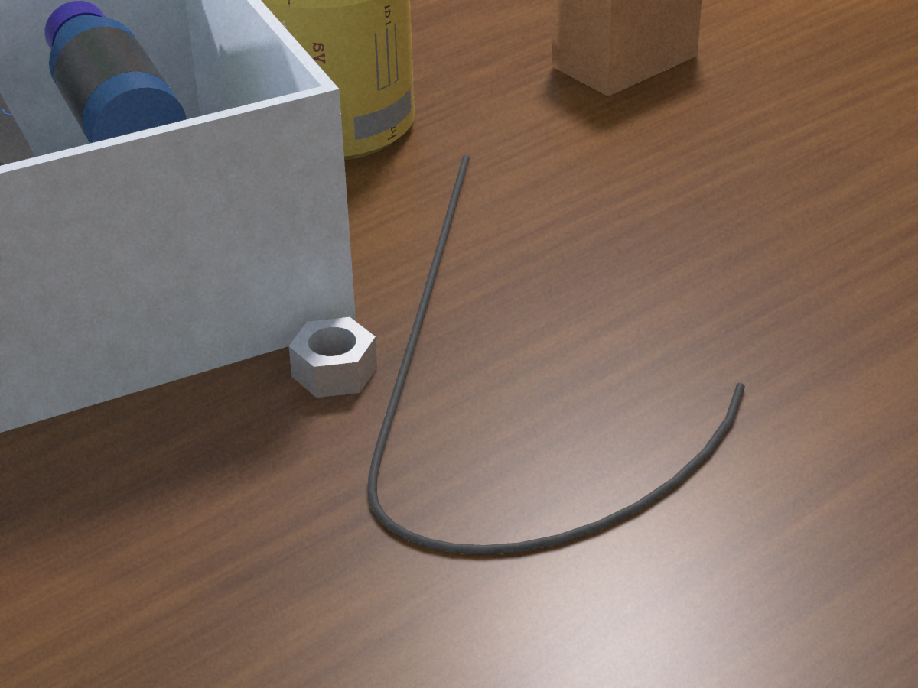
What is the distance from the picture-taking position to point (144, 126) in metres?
0.74

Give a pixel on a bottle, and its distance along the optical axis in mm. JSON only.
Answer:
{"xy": [106, 74], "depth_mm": 742}

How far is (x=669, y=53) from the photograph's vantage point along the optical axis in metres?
0.94

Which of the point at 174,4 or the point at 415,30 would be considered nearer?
the point at 174,4

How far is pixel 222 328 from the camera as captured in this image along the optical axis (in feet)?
2.42

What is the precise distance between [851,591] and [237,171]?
291 mm

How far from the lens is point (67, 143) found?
877 millimetres

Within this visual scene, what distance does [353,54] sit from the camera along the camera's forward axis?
84.1 centimetres

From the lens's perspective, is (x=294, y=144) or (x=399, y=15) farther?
(x=399, y=15)

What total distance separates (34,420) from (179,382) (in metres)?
0.06

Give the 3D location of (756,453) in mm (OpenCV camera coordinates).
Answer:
(120, 44, 696)

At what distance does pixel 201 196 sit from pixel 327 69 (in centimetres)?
17.0

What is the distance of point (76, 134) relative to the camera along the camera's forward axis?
0.88 meters

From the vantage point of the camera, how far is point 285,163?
2.314ft

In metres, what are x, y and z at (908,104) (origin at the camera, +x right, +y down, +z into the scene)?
(0.239, -0.127, 0.915)

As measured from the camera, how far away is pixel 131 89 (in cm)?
73.0

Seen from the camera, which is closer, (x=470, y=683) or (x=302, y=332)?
(x=470, y=683)

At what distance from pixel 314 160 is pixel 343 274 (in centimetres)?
6.1
